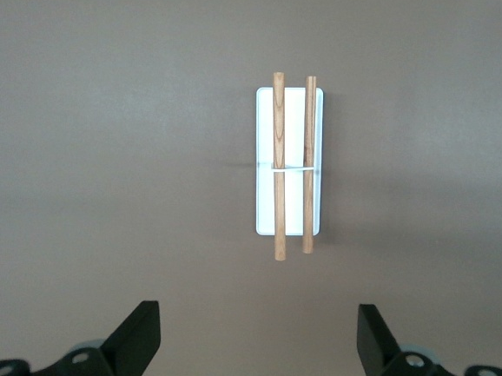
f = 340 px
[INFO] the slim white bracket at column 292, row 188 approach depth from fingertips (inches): 14.5
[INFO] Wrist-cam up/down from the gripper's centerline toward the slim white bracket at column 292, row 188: up
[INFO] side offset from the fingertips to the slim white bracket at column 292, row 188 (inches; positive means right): 1.1
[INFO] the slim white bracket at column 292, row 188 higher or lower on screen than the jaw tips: higher
